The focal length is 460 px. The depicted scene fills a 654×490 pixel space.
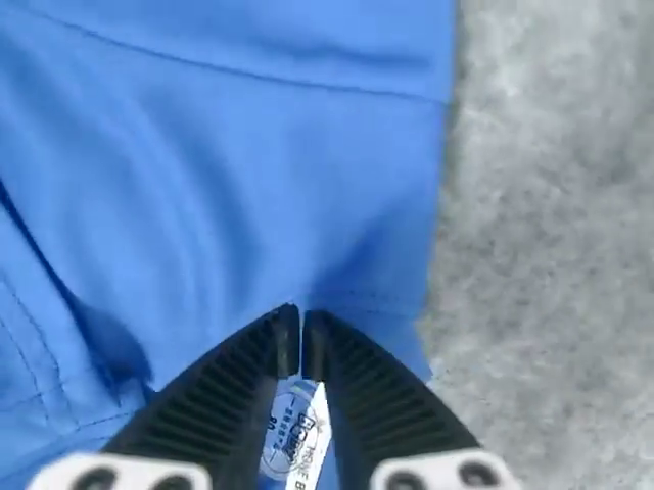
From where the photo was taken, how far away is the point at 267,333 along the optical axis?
11.6 cm

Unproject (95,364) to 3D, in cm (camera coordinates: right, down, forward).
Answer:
(-7.2, 3.6, 13.8)

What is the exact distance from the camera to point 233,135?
0.119 meters

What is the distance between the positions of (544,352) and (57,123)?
0.520 feet

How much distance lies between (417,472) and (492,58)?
0.097 meters

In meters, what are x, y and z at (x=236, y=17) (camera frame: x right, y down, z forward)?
(-0.024, -0.054, 0.109)

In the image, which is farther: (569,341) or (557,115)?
(569,341)

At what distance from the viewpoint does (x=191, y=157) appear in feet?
0.396

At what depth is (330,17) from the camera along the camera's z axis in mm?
108

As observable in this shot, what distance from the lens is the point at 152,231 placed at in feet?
0.420

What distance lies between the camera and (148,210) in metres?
0.126

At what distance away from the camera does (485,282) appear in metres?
0.142

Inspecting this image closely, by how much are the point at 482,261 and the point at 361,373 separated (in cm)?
5.8

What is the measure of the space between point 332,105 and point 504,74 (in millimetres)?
45

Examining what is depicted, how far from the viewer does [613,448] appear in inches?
6.73

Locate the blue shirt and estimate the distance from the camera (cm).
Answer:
(226, 185), 12.3 cm

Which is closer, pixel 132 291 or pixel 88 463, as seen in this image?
pixel 88 463

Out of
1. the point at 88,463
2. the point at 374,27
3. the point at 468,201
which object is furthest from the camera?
the point at 468,201
